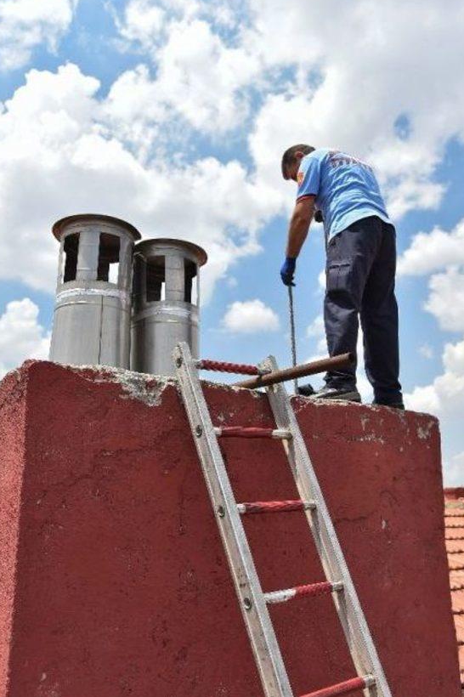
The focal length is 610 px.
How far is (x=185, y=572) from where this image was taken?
6.32 feet

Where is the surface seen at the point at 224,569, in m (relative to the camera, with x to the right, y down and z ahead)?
(-0.02, 0.74, 2.01)

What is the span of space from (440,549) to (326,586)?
3.59ft

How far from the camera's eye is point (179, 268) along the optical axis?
420cm

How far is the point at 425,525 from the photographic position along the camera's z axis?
2.71 metres

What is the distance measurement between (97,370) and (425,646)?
182 cm

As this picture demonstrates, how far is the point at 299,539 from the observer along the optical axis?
2247 mm

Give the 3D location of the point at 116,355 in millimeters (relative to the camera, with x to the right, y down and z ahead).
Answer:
(-728, 46, 3795)

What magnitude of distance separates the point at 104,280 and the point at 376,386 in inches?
76.5

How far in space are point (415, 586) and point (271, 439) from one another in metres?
0.97

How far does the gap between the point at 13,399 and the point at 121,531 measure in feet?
1.70

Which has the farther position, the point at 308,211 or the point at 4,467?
the point at 308,211

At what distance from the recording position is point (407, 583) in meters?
2.53

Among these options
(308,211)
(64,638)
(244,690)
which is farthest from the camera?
(308,211)

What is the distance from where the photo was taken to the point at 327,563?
6.52ft

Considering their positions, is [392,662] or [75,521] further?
[392,662]

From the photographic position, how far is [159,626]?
72.3 inches

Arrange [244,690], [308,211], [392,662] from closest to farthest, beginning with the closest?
[244,690]
[392,662]
[308,211]

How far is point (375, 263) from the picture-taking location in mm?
3341

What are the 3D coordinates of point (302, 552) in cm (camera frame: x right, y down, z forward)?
(26, 76, 224)

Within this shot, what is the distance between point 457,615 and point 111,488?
3.16 meters

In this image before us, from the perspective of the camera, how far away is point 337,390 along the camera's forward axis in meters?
2.75
